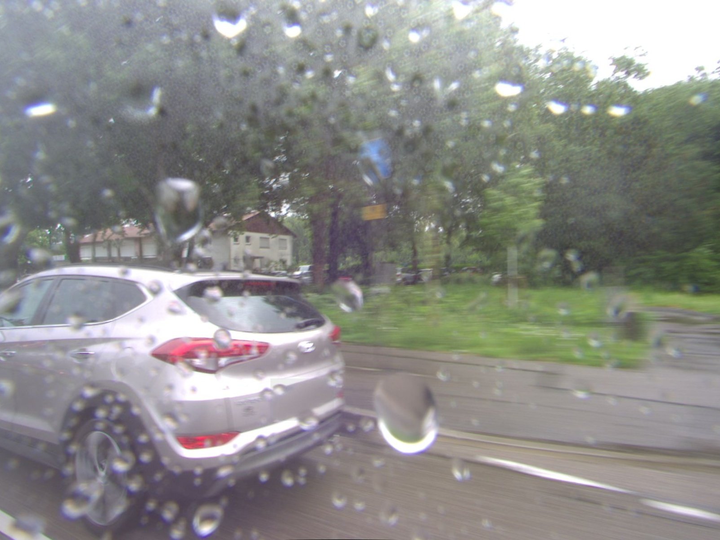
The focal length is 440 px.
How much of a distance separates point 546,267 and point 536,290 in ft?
4.61

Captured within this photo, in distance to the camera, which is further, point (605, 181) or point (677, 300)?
point (605, 181)

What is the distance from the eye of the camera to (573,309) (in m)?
14.9

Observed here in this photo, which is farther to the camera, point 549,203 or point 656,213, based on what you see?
point 549,203

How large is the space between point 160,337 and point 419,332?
7.04m

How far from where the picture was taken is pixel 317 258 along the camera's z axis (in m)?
19.7

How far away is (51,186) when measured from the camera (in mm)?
17421

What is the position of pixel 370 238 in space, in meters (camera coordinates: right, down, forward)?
(0.42, -1.35, 19.73)

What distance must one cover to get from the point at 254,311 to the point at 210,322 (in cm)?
26

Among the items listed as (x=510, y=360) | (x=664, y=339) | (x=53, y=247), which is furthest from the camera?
(x=53, y=247)

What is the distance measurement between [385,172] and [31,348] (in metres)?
5.28

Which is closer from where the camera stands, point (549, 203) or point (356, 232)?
point (356, 232)

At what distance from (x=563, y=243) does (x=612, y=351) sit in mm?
19089

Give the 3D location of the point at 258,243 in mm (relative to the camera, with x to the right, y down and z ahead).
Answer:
(-13113, -3317, 56178)

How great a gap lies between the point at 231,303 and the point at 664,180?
80.6 ft

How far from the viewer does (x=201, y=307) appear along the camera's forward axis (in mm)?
2521

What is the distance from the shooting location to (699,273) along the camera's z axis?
70.3 ft

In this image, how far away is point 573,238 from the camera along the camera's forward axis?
25.0m

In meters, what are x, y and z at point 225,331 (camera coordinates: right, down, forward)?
(-0.73, 0.32, 2.37)

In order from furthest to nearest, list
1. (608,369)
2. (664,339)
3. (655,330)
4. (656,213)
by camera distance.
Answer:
1. (656,213)
2. (655,330)
3. (664,339)
4. (608,369)

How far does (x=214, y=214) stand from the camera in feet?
81.5

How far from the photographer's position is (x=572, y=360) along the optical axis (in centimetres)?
727

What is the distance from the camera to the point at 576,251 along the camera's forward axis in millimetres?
24454
